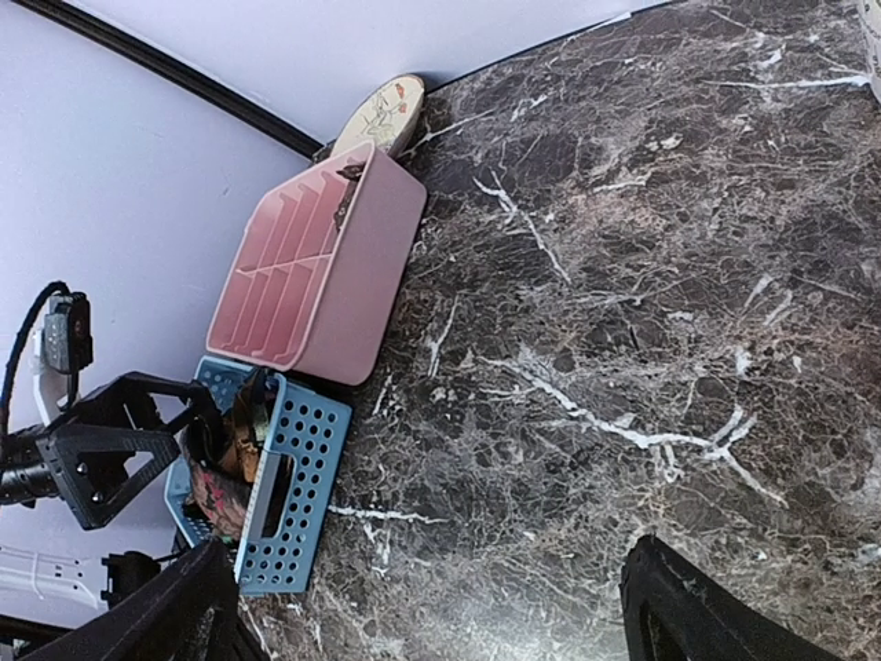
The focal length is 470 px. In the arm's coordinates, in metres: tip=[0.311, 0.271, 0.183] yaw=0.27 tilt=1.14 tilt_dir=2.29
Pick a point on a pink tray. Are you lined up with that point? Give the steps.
Pink tray: at (337, 289)
Where the gripper would land, going straight down: (665, 552)
Offset right in the picture ≈ -0.206 m
Offset up in the picture ≈ 0.223 m
Picture right, in the arm's axes = (cos(yaw), sin(yaw)) = (cos(0.27), sin(0.27)) = (0.964, 0.267)
Picture up, in the arm's axes = (-sin(yaw), cos(yaw)) = (-0.267, 0.964)
Move = offset right × picture right + offset up × picture up = -0.206 × (0.964, 0.267) + 0.223 × (-0.267, 0.964) = (-0.258, 0.160) m
Goal = tip + move = (0.311, 0.271) + (-0.258, 0.160) = (0.053, 0.431) m
Length of the move = √((-0.258)² + 0.160²) = 0.304 m
Lined up (within 0.02 m)? 0.304 ≥ 0.02, so no
